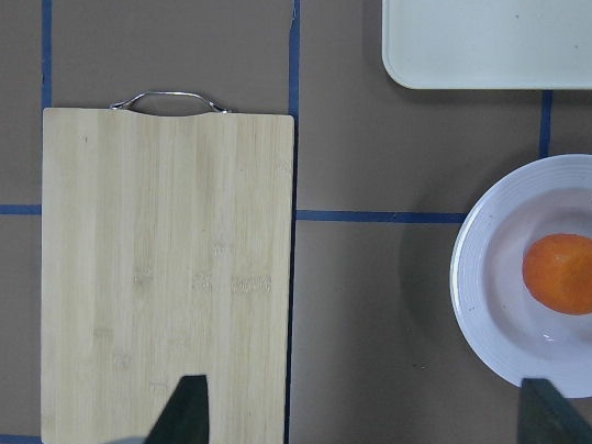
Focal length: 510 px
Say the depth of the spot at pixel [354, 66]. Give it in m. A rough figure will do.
0.49 metres
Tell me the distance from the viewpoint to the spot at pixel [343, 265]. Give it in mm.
498 millimetres
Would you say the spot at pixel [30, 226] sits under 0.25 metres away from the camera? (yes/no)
no
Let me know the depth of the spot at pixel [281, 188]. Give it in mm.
489 millimetres
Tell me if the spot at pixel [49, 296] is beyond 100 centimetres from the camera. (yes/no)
no
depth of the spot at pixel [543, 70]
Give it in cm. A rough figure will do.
47 centimetres
